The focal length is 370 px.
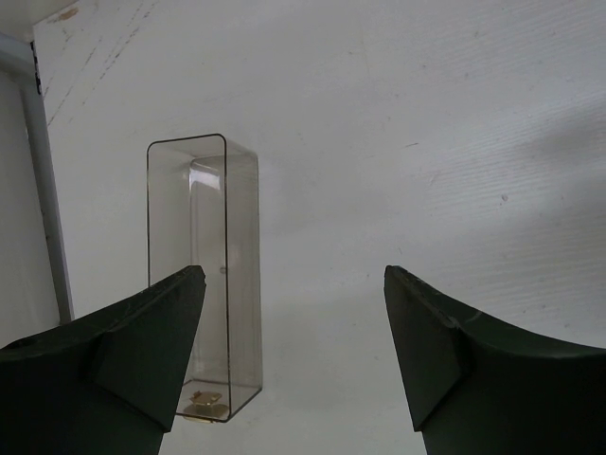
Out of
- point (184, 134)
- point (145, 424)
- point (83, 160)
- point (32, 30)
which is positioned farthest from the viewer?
point (32, 30)

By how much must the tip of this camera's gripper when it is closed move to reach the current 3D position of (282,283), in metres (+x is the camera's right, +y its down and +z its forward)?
(-0.015, 0.030, 0.188)

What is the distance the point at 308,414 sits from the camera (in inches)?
12.90

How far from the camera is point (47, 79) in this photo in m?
0.44

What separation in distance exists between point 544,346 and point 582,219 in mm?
257

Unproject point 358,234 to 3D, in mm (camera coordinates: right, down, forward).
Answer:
(45, 2, 317)

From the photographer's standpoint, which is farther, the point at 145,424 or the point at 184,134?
the point at 184,134

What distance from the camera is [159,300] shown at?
10.6 cm

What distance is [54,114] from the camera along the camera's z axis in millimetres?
436

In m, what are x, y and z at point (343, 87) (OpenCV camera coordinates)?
(0.033, -0.127, 0.323)

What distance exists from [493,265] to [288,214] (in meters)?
0.17

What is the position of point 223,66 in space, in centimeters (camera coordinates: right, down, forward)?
(-8.0, -16.3, 36.1)

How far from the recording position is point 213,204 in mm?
362

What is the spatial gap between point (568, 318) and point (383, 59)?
248mm

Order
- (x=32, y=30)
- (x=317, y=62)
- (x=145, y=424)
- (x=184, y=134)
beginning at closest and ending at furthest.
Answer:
(x=145, y=424)
(x=317, y=62)
(x=184, y=134)
(x=32, y=30)

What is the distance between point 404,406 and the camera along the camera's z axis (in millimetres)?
302

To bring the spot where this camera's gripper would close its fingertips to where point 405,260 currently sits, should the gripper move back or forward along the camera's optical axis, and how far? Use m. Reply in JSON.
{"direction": "forward", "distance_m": 0.154}

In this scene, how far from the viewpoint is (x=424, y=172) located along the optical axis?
0.30 meters

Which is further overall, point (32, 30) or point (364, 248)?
point (32, 30)

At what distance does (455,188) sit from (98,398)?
28.0 centimetres

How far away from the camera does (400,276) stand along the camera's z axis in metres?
0.12

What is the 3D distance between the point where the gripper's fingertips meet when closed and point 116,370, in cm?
7.7

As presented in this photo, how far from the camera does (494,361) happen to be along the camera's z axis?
0.06m

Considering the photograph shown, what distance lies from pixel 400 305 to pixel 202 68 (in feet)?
1.11

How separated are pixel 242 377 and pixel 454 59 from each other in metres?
0.32

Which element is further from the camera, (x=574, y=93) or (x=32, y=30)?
(x=32, y=30)

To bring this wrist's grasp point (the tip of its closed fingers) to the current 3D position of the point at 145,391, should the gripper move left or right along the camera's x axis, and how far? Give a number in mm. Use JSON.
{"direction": "left", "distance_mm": 36}
